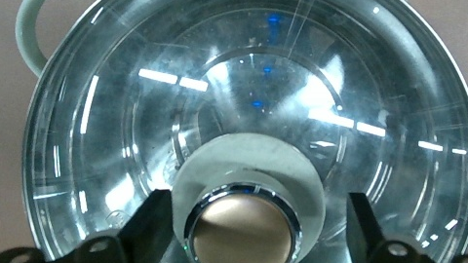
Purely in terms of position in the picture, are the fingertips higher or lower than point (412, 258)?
higher

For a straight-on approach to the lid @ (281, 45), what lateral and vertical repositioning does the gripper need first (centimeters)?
right by 0.9 / up by 7.5

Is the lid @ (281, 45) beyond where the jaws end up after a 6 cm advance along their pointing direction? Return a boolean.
true

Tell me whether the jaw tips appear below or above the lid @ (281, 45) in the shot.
below

